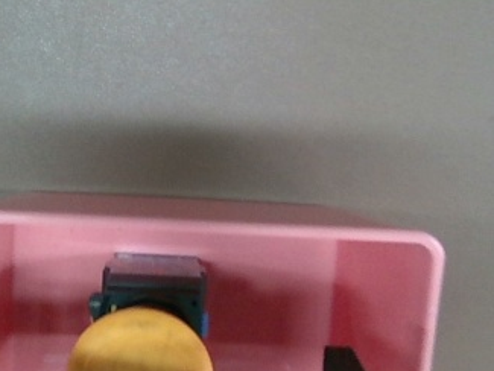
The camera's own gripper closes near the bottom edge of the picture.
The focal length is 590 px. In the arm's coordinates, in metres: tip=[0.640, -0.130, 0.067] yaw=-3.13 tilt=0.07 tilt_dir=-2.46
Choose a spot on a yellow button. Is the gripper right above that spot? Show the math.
Yellow button: at (140, 368)
Where the gripper would land: (155, 360)
Error right in the picture: about -0.004 m
Error up in the picture: about 0.005 m
Picture right, in the arm's axes = (cos(yaw), sin(yaw)) = (cos(-3.13), sin(-3.13)) = (-1.000, -0.012)
Picture up, in the arm's axes = (-sin(yaw), cos(yaw)) = (0.012, -1.000)
Move = error right * picture right + error up * picture up = -0.004 * (-1.000, -0.012) + 0.005 * (0.012, -1.000) = (0.004, -0.005) m
Goal = tip + move = (0.640, -0.130) + (0.004, -0.005) = (0.644, -0.135) m
Length of the move = sqrt(0.004^2 + (-0.005)^2) = 0.006 m
Lined up (within 0.02 m)? 0.006 < 0.02, so yes
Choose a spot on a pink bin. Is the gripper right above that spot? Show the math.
Pink bin: at (306, 277)
Where the gripper would land: (155, 360)
Error right in the picture: about 0.060 m
Error up in the picture: about 0.002 m
Picture right, in the arm's axes = (cos(yaw), sin(yaw)) = (cos(-3.13), sin(-3.13)) = (-1.000, -0.012)
Picture up, in the arm's axes = (-sin(yaw), cos(yaw)) = (0.012, -1.000)
Move = error right * picture right + error up * picture up = 0.060 * (-1.000, -0.012) + 0.002 * (0.012, -1.000) = (-0.060, -0.003) m
Goal = tip + move = (0.640, -0.130) + (-0.060, -0.003) = (0.580, -0.133) m
Length of the move = sqrt((-0.060)^2 + (-0.003)^2) = 0.060 m
Lined up (within 0.02 m)? 0.060 >= 0.02, so no
